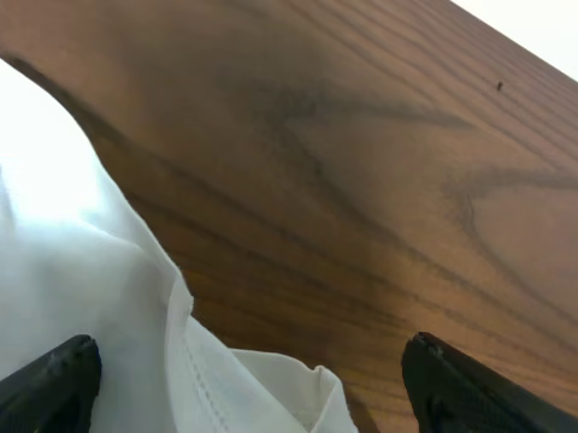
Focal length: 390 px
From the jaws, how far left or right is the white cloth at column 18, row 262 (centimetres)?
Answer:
5.7 cm left
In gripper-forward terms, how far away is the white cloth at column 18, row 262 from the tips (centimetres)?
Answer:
around 1.1 cm
